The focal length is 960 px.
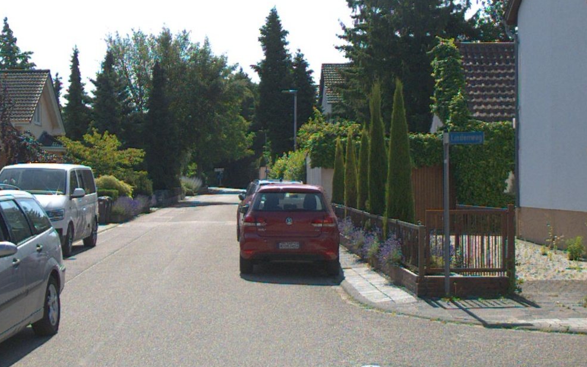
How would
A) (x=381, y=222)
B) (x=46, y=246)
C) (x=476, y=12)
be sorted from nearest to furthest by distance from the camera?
1. (x=46, y=246)
2. (x=381, y=222)
3. (x=476, y=12)

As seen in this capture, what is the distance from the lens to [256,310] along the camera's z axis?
38.7 feet

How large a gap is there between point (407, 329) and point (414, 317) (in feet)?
3.74

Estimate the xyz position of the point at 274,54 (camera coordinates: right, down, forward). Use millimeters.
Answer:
(-1357, -8734, 67911)

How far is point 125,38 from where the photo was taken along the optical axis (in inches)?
2662

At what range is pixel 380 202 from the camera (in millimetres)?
18079

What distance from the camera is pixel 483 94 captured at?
28.9m

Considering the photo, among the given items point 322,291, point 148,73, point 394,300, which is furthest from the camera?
point 148,73

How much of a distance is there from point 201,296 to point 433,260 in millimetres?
3337

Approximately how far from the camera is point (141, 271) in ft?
54.7

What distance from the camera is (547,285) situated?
14.2 metres

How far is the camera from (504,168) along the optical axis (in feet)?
90.3

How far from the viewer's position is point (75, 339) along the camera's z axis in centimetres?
961

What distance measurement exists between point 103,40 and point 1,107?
31345 millimetres

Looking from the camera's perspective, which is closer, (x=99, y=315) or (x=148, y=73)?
(x=99, y=315)

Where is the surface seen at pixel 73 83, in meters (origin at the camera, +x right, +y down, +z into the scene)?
(-13.47, -5.85, 58.33)

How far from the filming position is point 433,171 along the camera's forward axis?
94.1 ft

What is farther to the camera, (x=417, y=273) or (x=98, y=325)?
(x=417, y=273)

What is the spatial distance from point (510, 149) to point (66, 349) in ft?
67.1

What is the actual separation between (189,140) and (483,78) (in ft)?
131

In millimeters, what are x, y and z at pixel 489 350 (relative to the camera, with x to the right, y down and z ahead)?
(1854, 1506, 9208)

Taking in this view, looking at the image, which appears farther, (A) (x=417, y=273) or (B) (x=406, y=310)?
(A) (x=417, y=273)

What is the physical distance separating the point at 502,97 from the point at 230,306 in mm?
18567
